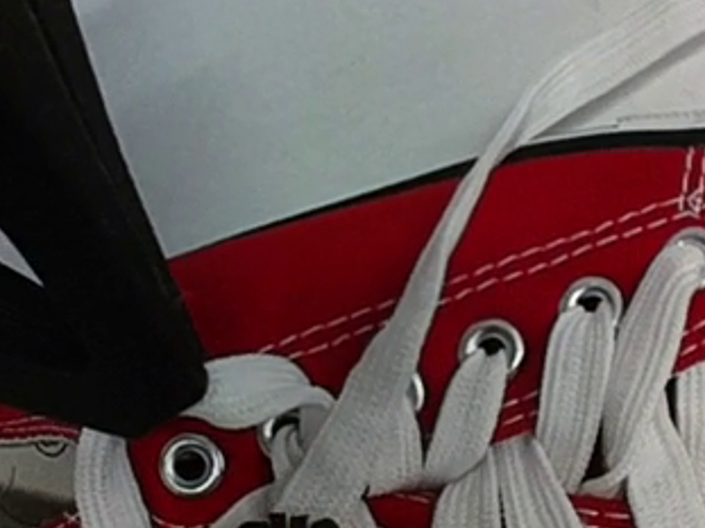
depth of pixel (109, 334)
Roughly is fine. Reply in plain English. Maybe 84 mm.
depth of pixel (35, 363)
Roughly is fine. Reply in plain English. Maybe 85 mm.
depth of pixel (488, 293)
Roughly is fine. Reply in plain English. Maybe 116 mm.
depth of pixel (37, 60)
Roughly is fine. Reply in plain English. Maybe 62 mm.
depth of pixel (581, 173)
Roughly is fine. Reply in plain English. Maybe 119 mm.
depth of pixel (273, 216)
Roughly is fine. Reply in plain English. Maybe 176 mm.
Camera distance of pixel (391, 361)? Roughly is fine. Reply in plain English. Pixel (391, 361) sits about 113 mm away.
